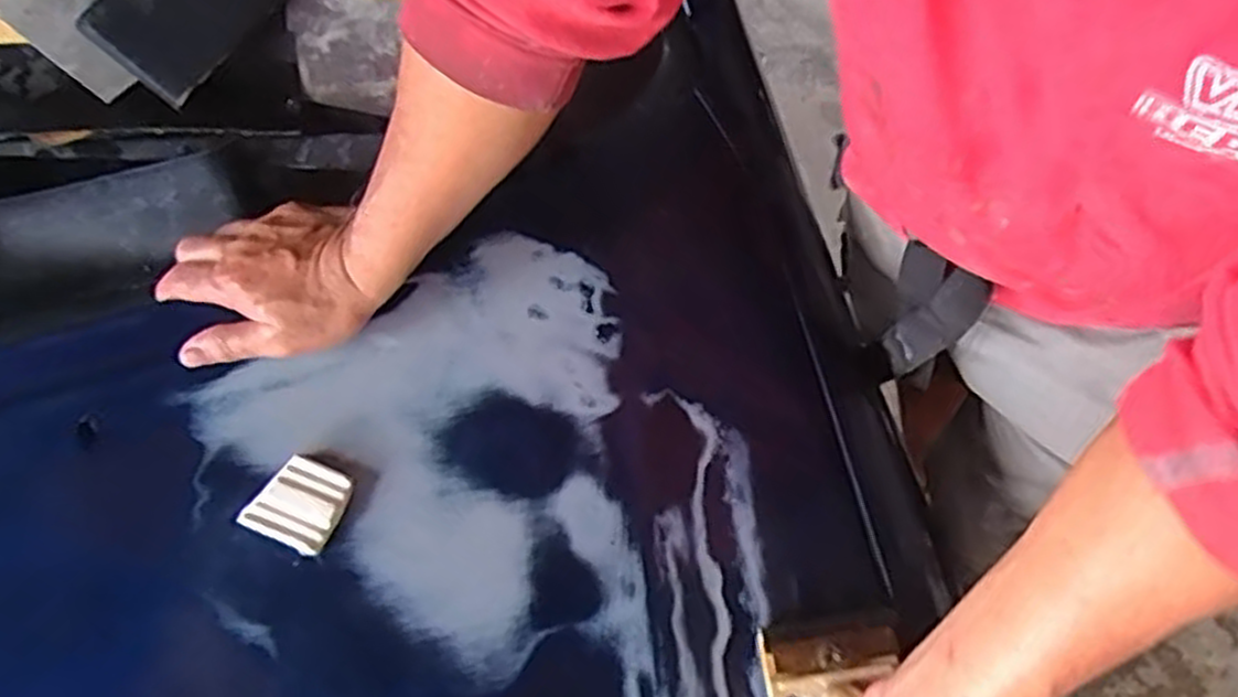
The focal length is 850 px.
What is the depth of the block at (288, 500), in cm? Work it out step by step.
Edges: (262, 487), (339, 524)
True span ≈ 5.1 cm
Span in pixels = √((339 - 262)² + (524 - 487)²) = 85 px
Distance = focal length · true span / span in pixels = 850 · 5.1 / 85 = 51.0 cm
